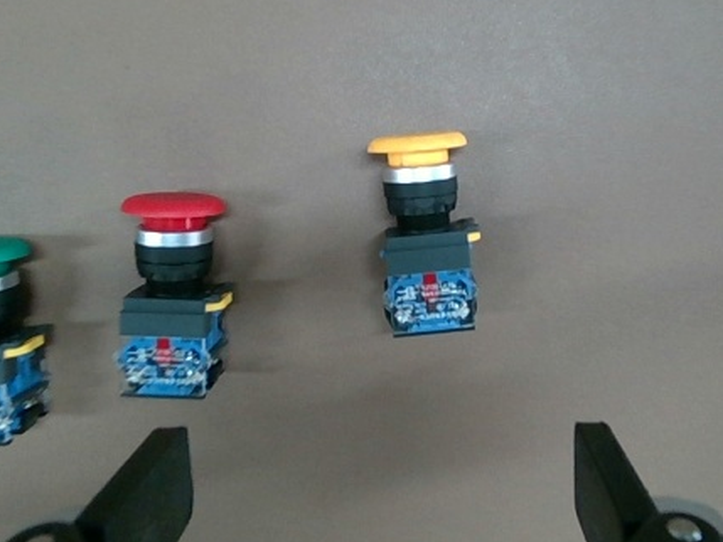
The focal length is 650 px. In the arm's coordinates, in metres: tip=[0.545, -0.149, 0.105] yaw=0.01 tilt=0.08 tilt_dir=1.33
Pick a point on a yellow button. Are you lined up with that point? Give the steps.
Yellow button: at (422, 249)
Going straight down, the gripper lands at: (392, 327)
Gap right in the image ≈ 0.012 m
Gap up in the image ≈ 0.036 m
Image right, in the arm's axes = (cos(yaw), sin(yaw)) = (cos(0.01), sin(0.01)) = (1.000, 0.010)
Image up, in the arm's axes = (-sin(yaw), cos(yaw)) = (-0.010, 1.000)
Move = gap right × image right + gap up × image up = 0.012 × (1.000, 0.010) + 0.036 × (-0.010, 1.000) = (0.012, 0.036) m
New position = tip + move = (0.545, -0.149) + (0.012, 0.036) = (0.557, -0.113) m
Distance to move = √(0.012² + 0.036²) = 0.038 m
Lined up (within 0.02 m)? 0.038 ≥ 0.02, so no
